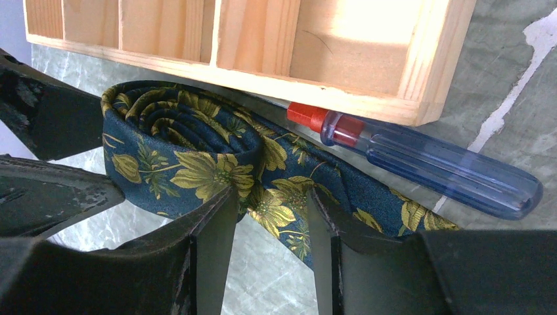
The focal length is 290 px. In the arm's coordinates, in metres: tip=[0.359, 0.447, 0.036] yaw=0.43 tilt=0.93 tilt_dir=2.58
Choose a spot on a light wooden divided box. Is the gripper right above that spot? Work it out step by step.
Light wooden divided box: at (356, 57)
Where the gripper would land: (282, 188)
Gap right in the picture ≈ 0.036 m
Gap up in the picture ≈ 0.067 m
Picture right, in the arm's axes = (cos(yaw), sin(yaw)) = (cos(0.43), sin(0.43)) = (0.909, 0.417)
Picture up, in the arm's axes = (-sin(yaw), cos(yaw)) = (-0.417, 0.909)
Move = gap right × picture right + gap up × picture up = 0.036 × (0.909, 0.417) + 0.067 × (-0.417, 0.909) = (0.005, 0.076) m
New position = tip + move = (0.359, 0.447) + (0.005, 0.076) = (0.364, 0.523) m
Length of the move = √(0.005² + 0.076²) = 0.076 m
Lined up (within 0.02 m)? 0.076 ≥ 0.02, so no
